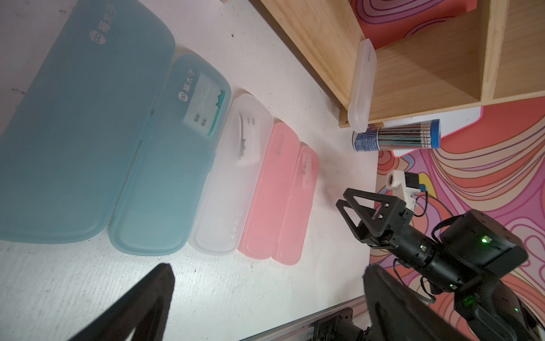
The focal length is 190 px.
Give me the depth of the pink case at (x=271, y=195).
Approx. 32.2cm.

